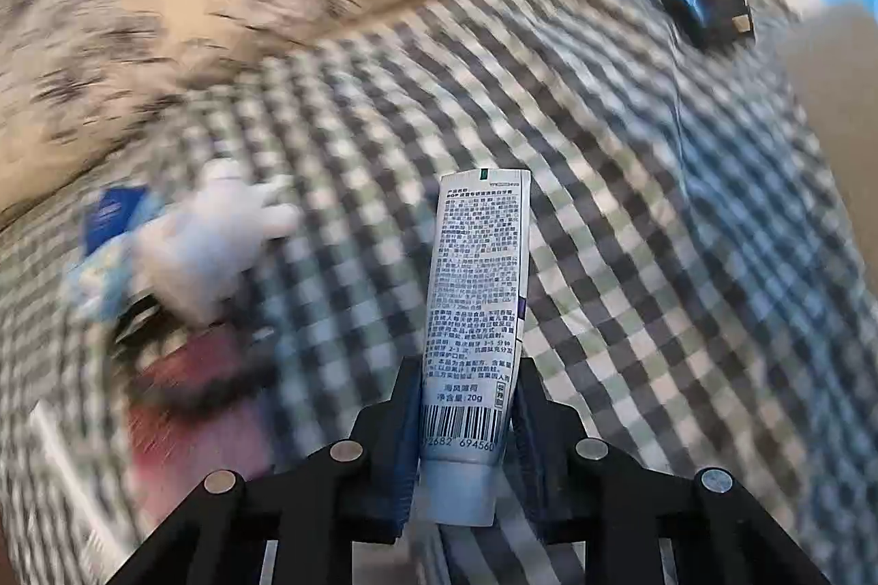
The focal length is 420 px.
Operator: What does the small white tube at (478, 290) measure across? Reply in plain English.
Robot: 2.7 cm
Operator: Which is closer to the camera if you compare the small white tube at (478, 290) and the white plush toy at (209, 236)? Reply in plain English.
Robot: The small white tube, I think.
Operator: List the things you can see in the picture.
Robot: In view are a white printed tube, black gripper fingers, a checked cloth, a white toy-like object, a blue packet, a reddish-pink item, a thin white stick-like object and a dark object at the top edge.
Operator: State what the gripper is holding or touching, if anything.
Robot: The gripper is holding a white tube with printed text and a barcode.
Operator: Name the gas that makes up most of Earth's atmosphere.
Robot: Nitrogen makes up most of Earth's atmosphere.
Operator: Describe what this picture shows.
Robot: A black gripper holds a white tube covered in printed text above a checked cloth, with several blurry items lying to the left.
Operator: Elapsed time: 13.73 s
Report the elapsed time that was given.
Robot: 13.73 s
